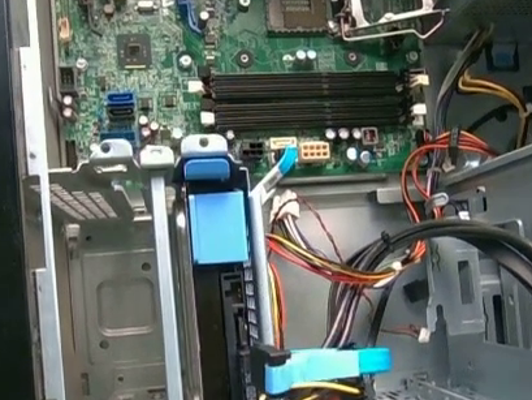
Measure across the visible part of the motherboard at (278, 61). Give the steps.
Physical size ≈ 24.3 cm
Opposite edges: (59, 61), (418, 61)
Size in pixels = 418 − 59 = 359 px
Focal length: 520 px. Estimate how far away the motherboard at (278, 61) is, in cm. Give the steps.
Depth = focal length × physical size ÷ size in pixels = 520 × 24.3 ÷ 359 = 35.2 cm
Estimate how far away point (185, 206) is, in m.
0.199
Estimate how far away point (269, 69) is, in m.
0.347
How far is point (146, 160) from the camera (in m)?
0.190
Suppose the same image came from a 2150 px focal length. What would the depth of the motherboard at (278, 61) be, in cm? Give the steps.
Depth = focal length × physical size ÷ size in pixels = 2150 × 24.3 ÷ 359 = 145.5 cm
